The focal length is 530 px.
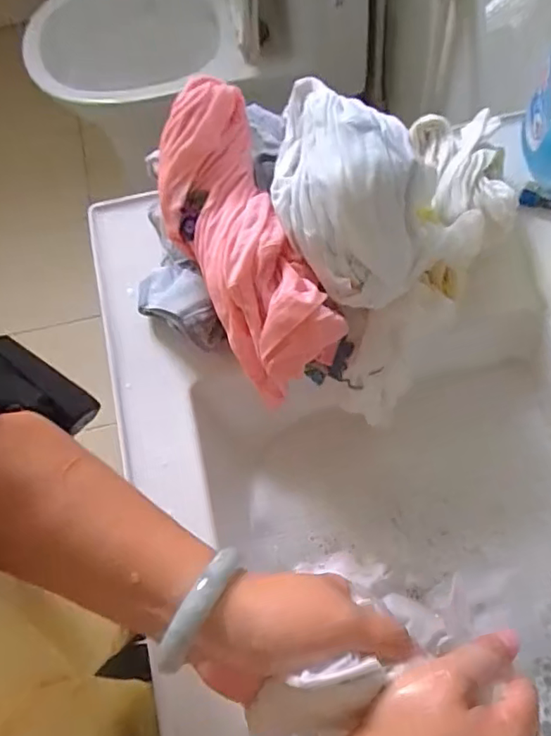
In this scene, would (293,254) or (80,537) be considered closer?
(80,537)

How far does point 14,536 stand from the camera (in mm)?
274

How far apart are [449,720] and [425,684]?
0.020m

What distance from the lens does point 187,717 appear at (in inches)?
15.21

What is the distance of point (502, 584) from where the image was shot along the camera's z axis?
1.398 ft

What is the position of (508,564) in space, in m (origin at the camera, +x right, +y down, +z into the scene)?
(0.207, 0.174, 0.429)

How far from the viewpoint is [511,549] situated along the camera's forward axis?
432 mm

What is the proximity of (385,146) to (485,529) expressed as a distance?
31.9 centimetres

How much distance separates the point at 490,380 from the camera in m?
0.468

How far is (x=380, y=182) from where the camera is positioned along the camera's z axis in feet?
1.206

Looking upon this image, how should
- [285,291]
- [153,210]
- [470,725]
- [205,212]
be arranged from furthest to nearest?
[153,210] → [205,212] → [285,291] → [470,725]

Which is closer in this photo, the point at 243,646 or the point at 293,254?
the point at 243,646

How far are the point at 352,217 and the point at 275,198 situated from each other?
65 mm

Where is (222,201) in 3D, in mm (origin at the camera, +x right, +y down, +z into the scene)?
(-37, -124, 433)

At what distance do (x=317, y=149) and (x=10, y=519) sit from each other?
30.5cm

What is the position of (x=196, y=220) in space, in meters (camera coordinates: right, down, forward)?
(-0.057, -0.109, 0.433)

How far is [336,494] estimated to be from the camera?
1.548 feet

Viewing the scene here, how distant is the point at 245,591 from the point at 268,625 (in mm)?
21

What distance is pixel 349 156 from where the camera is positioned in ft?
1.224

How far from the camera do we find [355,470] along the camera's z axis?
0.473 meters

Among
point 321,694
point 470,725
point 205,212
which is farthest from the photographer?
point 205,212

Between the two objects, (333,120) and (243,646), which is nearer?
(243,646)

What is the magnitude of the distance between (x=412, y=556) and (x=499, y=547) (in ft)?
0.258
